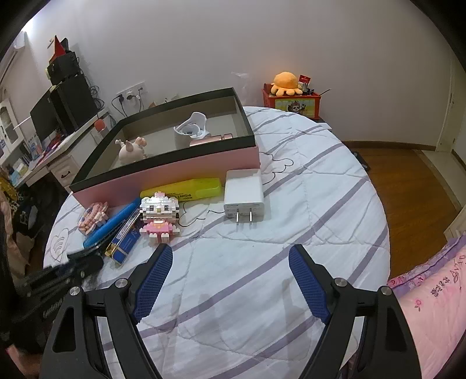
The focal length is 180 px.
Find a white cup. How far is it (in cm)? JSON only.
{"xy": [192, 128], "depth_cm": 25.2}
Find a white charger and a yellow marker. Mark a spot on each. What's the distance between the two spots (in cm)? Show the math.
White charger: pixel (245, 194), depth ≈ 17.4 cm
Yellow marker: pixel (186, 191), depth ≈ 19.8 cm
Difference in the image plane ≈ 6.3 cm
Depth difference = 19.8 - 17.4 = 2.4 cm
Total distance = √(difference in the image plane² + depth difference²) = √(6.3² + 2.4²) = 6.7 cm
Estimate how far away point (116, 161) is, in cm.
31.6
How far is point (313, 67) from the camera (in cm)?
86.1
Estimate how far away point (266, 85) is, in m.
0.928
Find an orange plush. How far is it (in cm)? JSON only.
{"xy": [285, 82], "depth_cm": 82.3}
